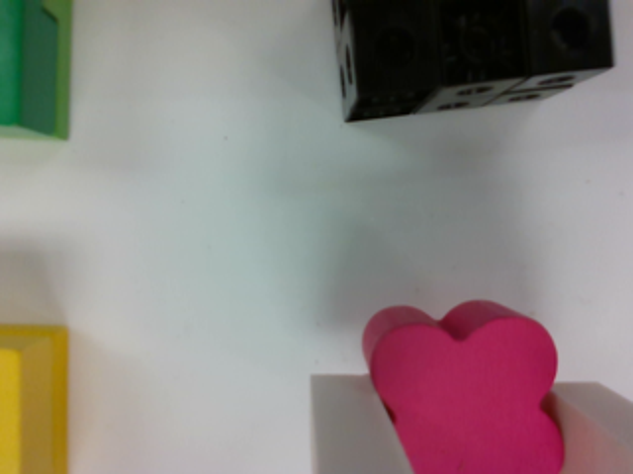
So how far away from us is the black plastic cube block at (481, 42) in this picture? 5.4 inches
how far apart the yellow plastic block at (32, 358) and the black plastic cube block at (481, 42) 5.1 inches
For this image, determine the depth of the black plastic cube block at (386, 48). 5.3 inches
